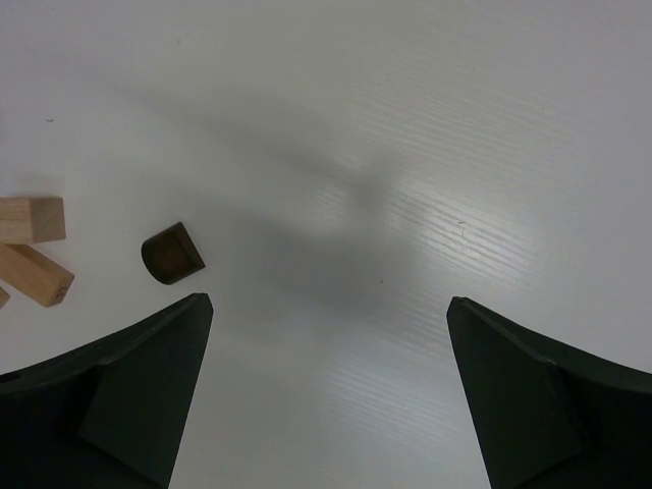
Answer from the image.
To make space for a caption beside the dark brown block @ (170, 255), away from the tan cube @ (31, 219), should the image be padded on the left or right edge? Answer in JSON.
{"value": "right"}
Pushing it toward the image centre, which direction does the dark brown block @ (170, 255) go: left or right? Answer in JSON.
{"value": "right"}
Suppose a robot drags the tan cube @ (31, 219) a little to the right. Relative to the image, is that away from the centre or toward the centre? Answer in JSON.
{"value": "toward the centre"}
